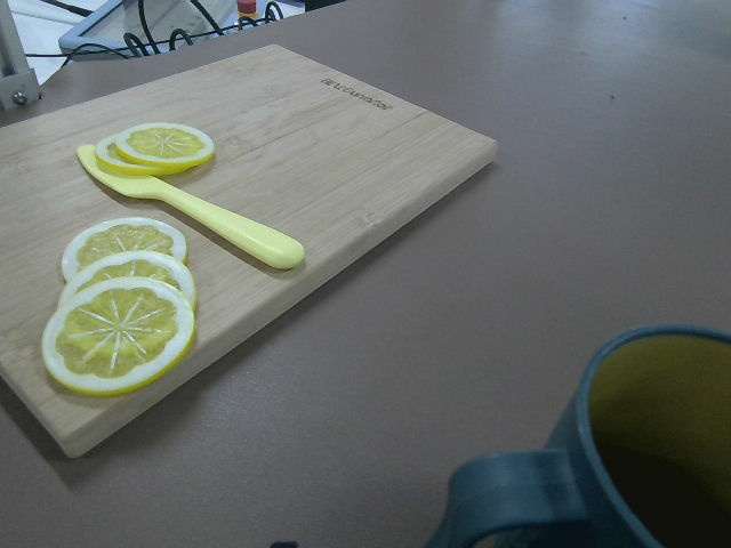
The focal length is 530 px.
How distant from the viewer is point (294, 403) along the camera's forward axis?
0.231 m

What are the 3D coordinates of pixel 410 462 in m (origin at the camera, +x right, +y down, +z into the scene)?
(0.018, 0.076, 0.216)

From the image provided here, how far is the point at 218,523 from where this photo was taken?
0.192 metres

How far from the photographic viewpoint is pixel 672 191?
0.391 meters

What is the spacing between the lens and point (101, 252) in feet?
0.849

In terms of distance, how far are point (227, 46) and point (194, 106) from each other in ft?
0.522

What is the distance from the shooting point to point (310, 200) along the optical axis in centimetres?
31.3

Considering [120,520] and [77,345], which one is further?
[77,345]

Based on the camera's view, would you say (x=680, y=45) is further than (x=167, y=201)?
Yes

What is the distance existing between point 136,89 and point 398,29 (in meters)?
0.318

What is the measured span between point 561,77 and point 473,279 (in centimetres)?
34.0

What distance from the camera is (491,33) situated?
61.4 cm

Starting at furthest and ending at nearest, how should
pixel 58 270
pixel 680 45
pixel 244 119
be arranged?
1. pixel 680 45
2. pixel 244 119
3. pixel 58 270

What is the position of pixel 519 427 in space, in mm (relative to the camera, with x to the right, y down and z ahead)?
(67, 66, 233)

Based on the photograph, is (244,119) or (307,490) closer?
(307,490)

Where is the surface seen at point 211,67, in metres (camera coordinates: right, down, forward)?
(-0.127, -0.172, 0.437)

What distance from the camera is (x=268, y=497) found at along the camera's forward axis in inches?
7.89

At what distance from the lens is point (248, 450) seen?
0.213m

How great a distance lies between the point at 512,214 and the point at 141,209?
228 mm

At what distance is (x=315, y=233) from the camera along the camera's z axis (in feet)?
0.957

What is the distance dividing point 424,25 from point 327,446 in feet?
1.774

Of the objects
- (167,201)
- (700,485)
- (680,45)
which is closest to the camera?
(700,485)

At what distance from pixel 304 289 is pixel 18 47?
11.30 inches
